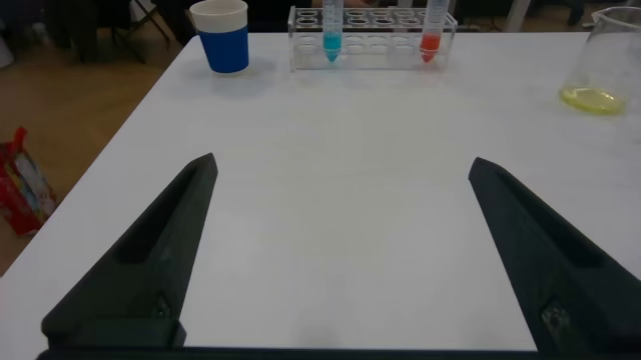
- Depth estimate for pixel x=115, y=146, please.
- 0.364m
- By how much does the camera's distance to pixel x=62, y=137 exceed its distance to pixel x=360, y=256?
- 1.336m
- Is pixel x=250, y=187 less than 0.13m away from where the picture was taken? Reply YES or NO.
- NO
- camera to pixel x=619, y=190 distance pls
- 0.311m
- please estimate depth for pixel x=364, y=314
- 0.226m
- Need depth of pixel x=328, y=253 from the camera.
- 0.262m
